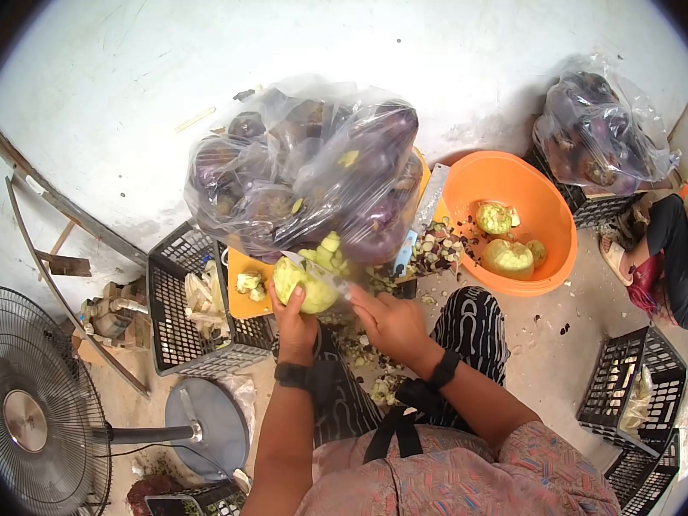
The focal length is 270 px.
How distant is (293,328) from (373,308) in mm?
125

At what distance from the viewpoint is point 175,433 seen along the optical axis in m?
0.632

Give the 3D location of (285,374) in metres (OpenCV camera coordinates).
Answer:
(-0.086, 0.168, 0.352)

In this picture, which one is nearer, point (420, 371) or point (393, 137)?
point (420, 371)

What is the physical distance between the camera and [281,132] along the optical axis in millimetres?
473

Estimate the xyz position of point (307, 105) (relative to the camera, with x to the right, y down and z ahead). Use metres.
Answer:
(-0.080, -0.327, 0.493)

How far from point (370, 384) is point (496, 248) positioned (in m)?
0.571

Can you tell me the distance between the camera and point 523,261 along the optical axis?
0.661 meters

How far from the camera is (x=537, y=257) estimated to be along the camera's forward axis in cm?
71.6

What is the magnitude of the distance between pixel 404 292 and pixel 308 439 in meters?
0.517

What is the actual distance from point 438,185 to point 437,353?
456 mm

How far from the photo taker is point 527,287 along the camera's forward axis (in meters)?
0.576

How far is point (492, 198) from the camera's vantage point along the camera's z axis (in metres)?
0.888

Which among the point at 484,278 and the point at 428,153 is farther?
the point at 428,153

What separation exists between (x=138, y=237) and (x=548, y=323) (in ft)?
5.242

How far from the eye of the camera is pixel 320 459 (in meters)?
0.332

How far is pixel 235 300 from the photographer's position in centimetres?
62.2

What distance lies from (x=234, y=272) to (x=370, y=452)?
0.536 meters

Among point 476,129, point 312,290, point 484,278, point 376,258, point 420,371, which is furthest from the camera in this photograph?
point 476,129

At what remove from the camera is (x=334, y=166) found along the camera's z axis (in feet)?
1.319

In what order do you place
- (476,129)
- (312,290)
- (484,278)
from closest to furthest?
(312,290)
(484,278)
(476,129)

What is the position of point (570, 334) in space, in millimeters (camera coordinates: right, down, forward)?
(787, 252, 639)

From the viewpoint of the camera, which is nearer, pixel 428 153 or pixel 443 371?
pixel 443 371
